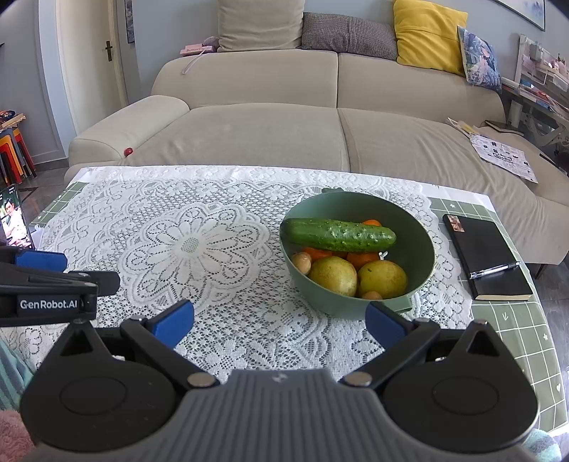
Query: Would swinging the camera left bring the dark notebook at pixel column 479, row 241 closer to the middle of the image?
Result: no
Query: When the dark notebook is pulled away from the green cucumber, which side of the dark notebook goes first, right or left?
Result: right
